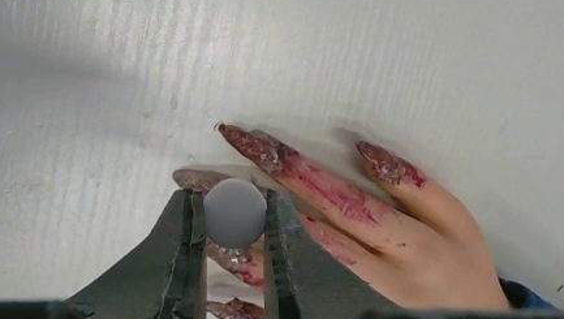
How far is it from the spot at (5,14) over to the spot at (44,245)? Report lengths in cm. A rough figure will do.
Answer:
I'd say 8 cm.
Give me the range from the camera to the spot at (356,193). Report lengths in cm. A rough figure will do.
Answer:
The depth is 22 cm.
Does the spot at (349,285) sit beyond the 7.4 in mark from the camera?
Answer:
Nope
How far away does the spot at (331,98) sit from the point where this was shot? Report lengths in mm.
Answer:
About 230 mm from the camera.
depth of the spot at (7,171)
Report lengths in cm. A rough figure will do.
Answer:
I'd estimate 18 cm.
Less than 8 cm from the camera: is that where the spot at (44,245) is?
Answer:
Nope
